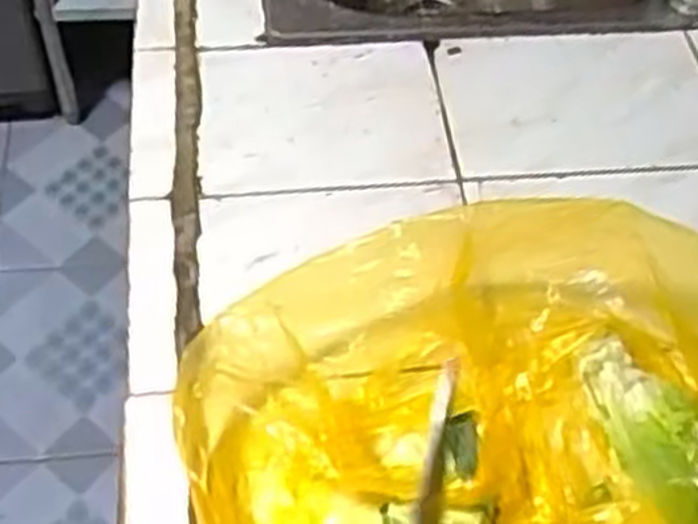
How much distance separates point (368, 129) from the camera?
0.763m

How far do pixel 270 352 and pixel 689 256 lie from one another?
0.262 meters

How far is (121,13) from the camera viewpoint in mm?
1466

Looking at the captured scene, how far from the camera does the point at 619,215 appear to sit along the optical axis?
2.012 feet

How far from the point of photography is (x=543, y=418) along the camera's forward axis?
0.619 m

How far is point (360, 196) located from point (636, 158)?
8.33 inches

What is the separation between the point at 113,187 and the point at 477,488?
114.5cm

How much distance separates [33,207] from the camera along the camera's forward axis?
5.090 ft

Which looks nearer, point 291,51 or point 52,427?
point 291,51

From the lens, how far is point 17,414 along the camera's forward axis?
4.538 feet

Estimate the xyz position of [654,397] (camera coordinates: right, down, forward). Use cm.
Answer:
(18.1, 7.9, 61.1)

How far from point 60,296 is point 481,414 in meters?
0.993

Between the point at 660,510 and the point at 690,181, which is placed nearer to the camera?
the point at 660,510

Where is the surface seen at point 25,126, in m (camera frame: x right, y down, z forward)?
(-0.515, -0.217, 1.643)

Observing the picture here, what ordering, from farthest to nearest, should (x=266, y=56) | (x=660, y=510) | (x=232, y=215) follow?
(x=266, y=56) → (x=232, y=215) → (x=660, y=510)

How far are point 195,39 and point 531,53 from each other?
0.890 ft

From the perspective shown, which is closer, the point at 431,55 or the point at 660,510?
the point at 660,510

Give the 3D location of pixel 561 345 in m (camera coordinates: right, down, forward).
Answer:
(0.130, 0.050, 0.629)

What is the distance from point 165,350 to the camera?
66.4cm

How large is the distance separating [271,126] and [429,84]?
13.4 cm

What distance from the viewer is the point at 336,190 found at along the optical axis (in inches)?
28.95

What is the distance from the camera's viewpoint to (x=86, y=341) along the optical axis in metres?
1.458

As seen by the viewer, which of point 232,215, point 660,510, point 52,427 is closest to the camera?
point 660,510
